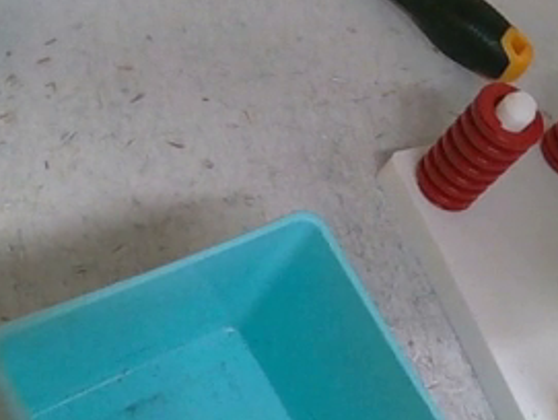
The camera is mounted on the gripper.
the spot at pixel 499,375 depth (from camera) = 32.1 cm
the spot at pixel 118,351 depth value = 25.6 cm
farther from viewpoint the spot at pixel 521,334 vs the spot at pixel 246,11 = the spot at pixel 246,11
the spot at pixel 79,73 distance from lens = 33.5 cm
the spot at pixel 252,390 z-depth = 28.9 cm
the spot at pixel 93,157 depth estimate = 31.8 cm
